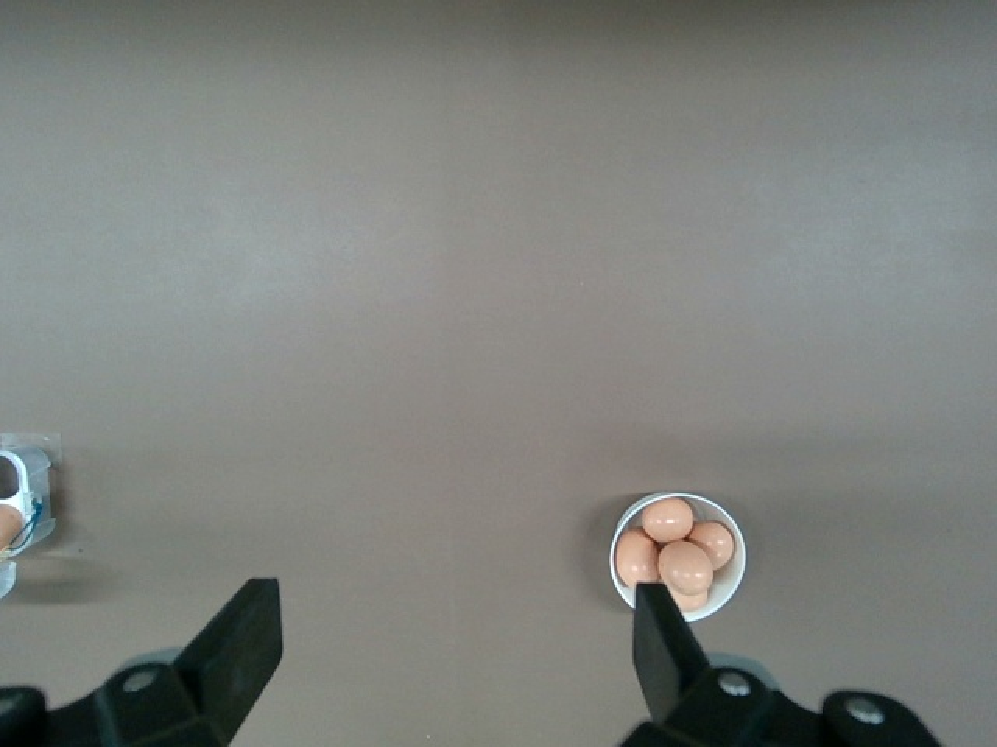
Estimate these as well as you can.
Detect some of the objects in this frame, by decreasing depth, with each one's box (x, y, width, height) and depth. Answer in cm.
- brown egg: [0, 504, 23, 45]; 53.5 cm
- white bowl: [609, 493, 137, 129]; 52.8 cm
- brown egg: [615, 529, 44, 59]; 52.5 cm
- brown egg: [689, 521, 45, 49]; 52.1 cm
- brown egg: [642, 498, 51, 45]; 51.9 cm
- brown egg: [657, 540, 56, 56]; 50.0 cm

